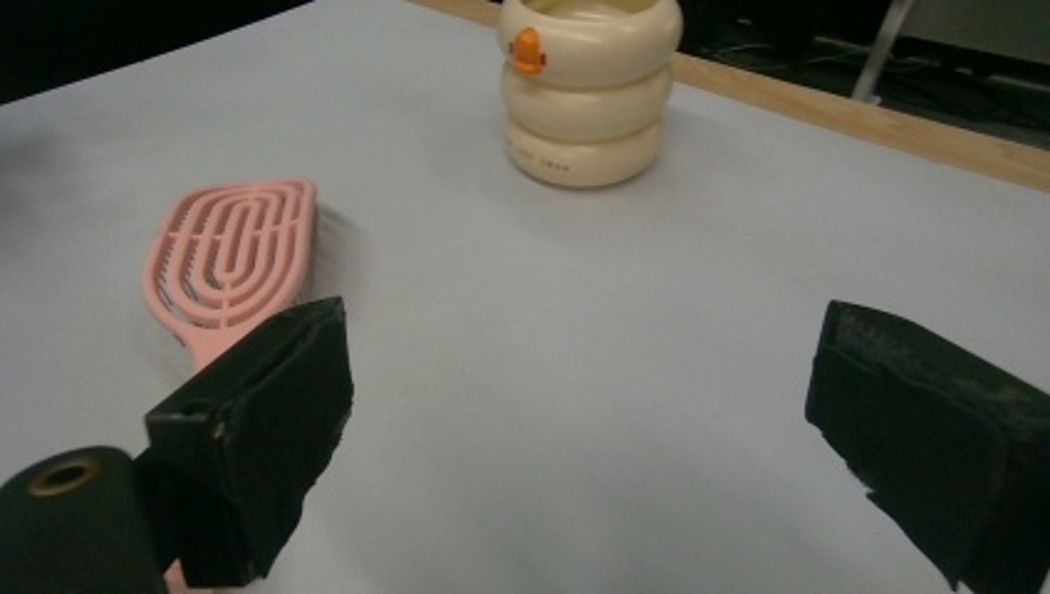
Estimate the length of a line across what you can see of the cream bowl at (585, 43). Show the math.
Real size ≈ 9.2 cm
Opposite edges: (501, 44), (674, 44)
Size in pixels = 674 - 501 = 173 px
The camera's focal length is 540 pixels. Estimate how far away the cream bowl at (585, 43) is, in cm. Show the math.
Depth = focal length * real size / size in pixels = 540 * 9.2 / 173 = 28.7 cm
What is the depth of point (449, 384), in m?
0.239
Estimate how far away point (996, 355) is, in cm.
23.9
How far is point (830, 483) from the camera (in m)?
0.202
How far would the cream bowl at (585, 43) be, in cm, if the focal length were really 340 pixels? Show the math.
Depth = focal length * real size / size in pixels = 340 * 9.2 / 173 = 18.1 cm
